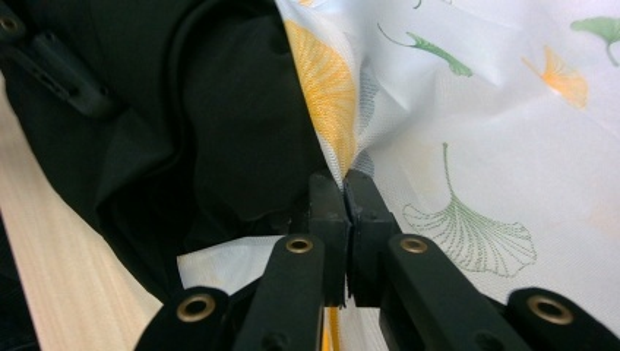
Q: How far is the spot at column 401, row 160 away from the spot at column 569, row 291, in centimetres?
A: 12.0 cm.
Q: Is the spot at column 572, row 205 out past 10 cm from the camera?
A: Yes.
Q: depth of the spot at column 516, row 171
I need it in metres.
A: 0.210 m.
